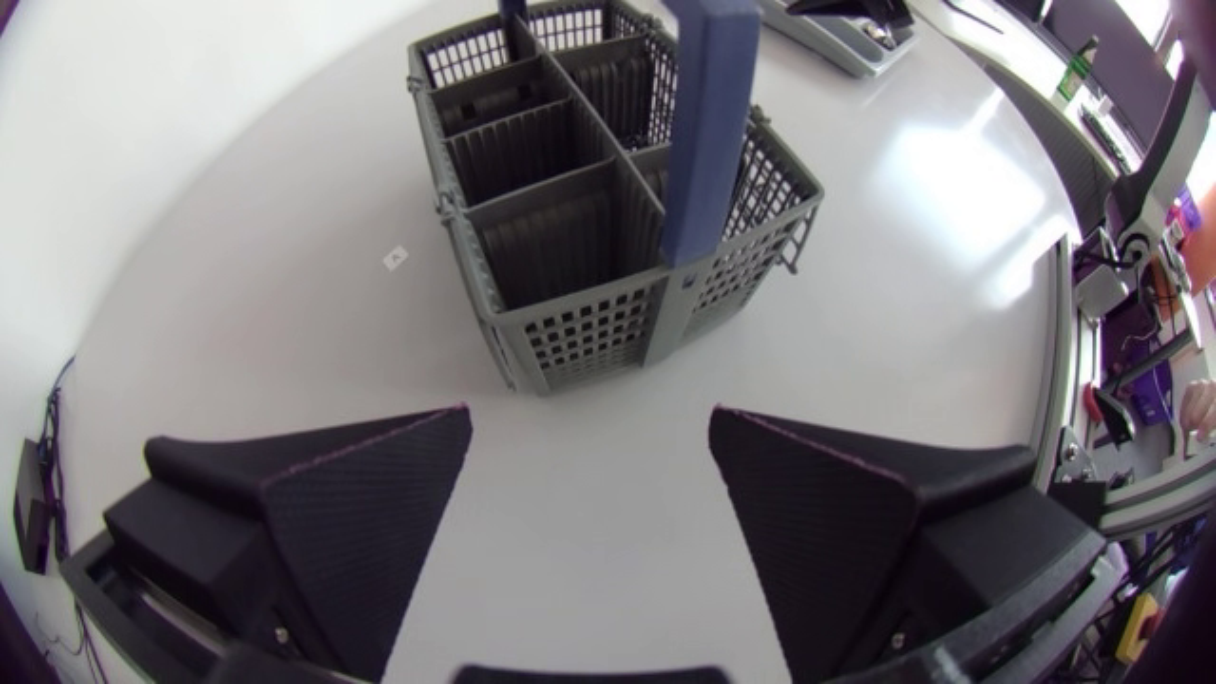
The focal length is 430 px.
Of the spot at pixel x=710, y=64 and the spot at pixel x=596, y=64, the spot at pixel x=596, y=64 is lower.
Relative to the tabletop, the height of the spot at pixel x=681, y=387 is 0.0 cm.
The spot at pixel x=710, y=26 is 20.2 cm above the tabletop.
